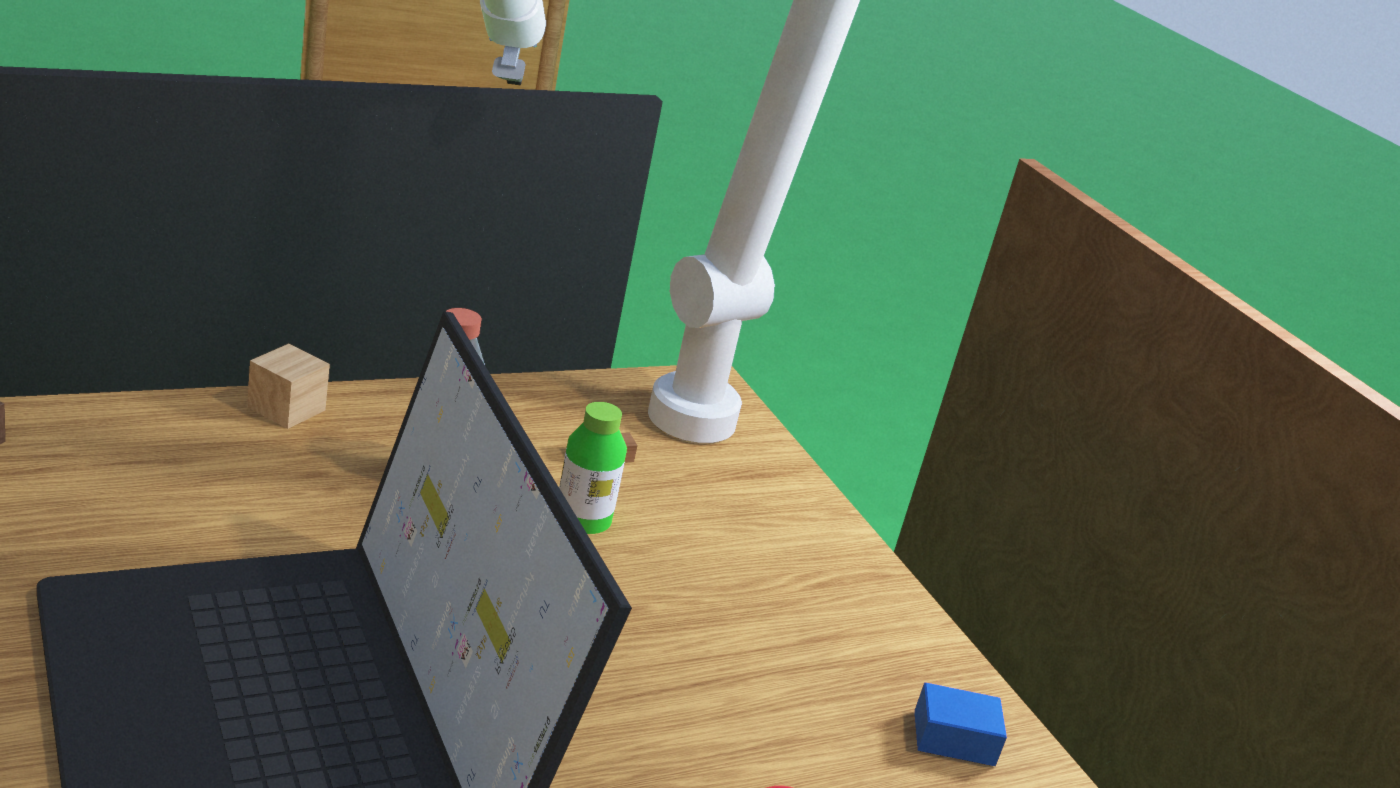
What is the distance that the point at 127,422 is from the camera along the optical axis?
1.274 meters

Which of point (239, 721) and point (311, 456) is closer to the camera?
point (239, 721)

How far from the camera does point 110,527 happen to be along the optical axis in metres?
1.149

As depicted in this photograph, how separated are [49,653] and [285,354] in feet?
1.285

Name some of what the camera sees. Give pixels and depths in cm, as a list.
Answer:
- laptop (357,636): 107.8 cm
- cube (288,385): 129.5 cm

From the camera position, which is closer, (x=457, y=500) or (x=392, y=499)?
(x=457, y=500)

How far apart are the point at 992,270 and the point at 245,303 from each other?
0.818 m

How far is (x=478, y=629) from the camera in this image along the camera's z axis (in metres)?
0.972

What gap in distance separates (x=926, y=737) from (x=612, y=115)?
2.840ft

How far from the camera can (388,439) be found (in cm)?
133.2

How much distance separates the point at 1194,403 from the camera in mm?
1422

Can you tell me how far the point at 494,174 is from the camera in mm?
1680

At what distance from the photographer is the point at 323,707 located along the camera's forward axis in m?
1.011

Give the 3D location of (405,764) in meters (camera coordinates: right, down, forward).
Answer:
(-0.191, 0.240, 0.979)

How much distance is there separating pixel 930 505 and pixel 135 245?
935 millimetres

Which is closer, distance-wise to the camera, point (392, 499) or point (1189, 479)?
point (392, 499)

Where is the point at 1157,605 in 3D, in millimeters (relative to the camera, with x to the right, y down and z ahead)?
(447, 207, 1479)

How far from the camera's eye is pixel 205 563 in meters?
1.116
